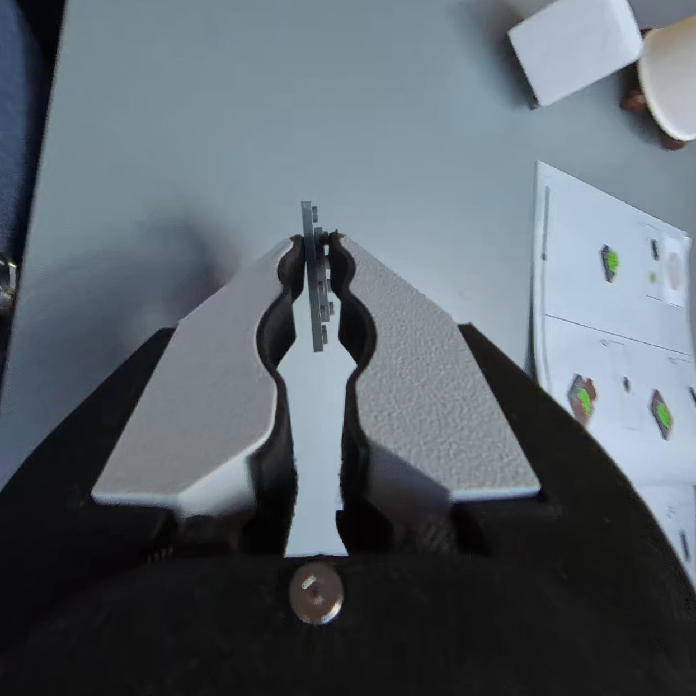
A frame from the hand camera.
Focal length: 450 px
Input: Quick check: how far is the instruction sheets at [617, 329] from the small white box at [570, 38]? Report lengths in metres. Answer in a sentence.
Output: The real-world distance between the instruction sheets at [617, 329] and the small white box at [570, 38] is approximately 0.182 metres.
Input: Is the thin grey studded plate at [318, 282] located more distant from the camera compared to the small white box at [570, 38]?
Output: no
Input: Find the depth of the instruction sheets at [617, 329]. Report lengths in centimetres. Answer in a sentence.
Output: The instruction sheets at [617, 329] sits 31.0 centimetres from the camera.
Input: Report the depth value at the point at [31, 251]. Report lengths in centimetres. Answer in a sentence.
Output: The point at [31, 251] appears at a camera distance of 13.8 centimetres.
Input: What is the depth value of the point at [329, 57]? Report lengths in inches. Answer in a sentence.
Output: Measured from the camera, the point at [329, 57] is 7.7 inches away.
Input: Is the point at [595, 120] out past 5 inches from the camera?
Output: yes
